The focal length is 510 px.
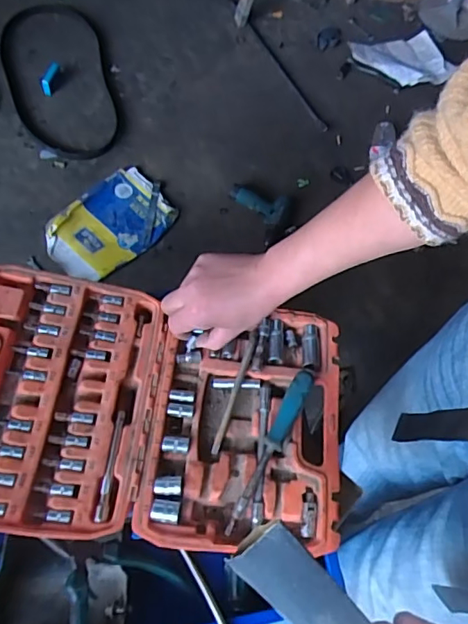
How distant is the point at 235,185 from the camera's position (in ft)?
4.629

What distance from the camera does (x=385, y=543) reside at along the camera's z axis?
673 mm

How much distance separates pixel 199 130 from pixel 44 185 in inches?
18.27

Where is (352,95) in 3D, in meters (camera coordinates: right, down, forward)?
(0.409, -0.749, 1.693)

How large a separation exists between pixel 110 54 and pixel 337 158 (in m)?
0.760

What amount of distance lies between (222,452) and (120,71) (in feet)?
4.237

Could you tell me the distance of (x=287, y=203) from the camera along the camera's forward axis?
143.4 cm

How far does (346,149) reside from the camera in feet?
5.229

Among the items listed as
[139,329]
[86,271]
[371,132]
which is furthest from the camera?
[371,132]

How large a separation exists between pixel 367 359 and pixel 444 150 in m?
1.004

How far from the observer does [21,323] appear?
520 mm

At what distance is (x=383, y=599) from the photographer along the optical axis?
0.667 m

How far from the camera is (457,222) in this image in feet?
1.252

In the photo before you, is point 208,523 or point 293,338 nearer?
point 208,523

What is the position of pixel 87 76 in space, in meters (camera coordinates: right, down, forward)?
(-0.427, -0.686, 1.458)

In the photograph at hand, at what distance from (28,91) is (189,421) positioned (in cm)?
123.7

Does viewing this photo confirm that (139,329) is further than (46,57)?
No

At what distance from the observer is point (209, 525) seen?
0.480m

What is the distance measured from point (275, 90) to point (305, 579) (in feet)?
4.976

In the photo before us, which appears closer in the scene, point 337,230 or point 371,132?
point 337,230

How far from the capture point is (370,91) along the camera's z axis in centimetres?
171.4

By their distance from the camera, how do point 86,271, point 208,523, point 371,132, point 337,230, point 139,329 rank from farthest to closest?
point 371,132 → point 86,271 → point 139,329 → point 208,523 → point 337,230

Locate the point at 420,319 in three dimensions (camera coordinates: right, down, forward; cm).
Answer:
(47.8, 1.9, 128.2)
